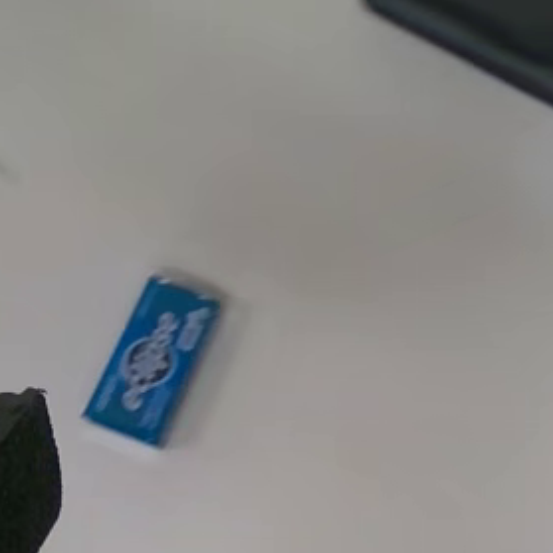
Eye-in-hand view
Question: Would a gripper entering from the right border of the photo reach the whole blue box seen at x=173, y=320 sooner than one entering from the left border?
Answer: No.

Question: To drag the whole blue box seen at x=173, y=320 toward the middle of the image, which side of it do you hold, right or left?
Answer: Right.

